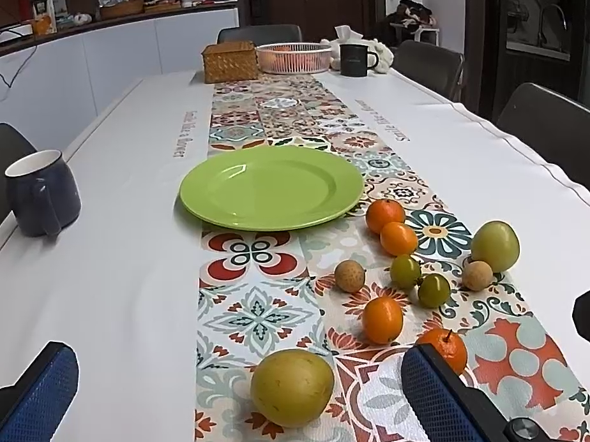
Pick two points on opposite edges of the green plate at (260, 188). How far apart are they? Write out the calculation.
Physical size ~ 21.7 cm
Edge pixels: (180, 188), (363, 188)
Apparent size = 363 - 180 = 183 px
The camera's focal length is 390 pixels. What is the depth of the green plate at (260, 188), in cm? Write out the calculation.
Distance = focal length * physical size / apparent size = 390 * 21.7 / 183 = 46.2 cm
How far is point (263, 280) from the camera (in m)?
0.35
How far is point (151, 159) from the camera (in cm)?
62.3
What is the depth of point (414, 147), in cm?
58.6
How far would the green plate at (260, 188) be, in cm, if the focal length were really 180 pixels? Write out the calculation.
Distance = focal length * physical size / apparent size = 180 * 21.7 / 183 = 21.3 cm
